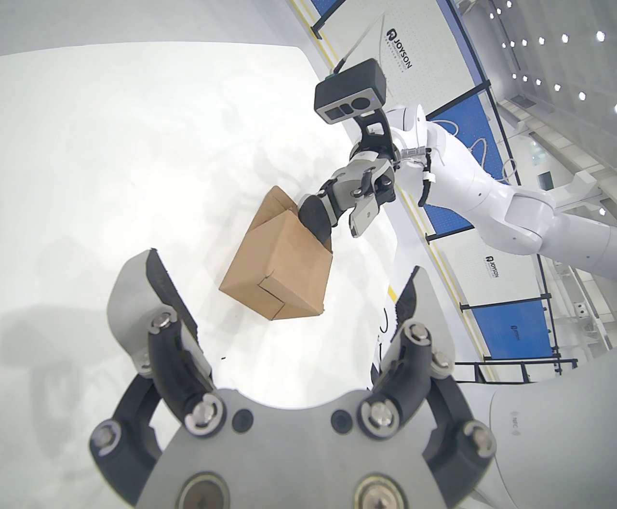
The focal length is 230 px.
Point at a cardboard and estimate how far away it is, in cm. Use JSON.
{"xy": [279, 269], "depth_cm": 21.5}
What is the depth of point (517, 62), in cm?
382.1
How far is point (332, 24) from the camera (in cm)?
228.7
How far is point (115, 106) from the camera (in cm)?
20.7
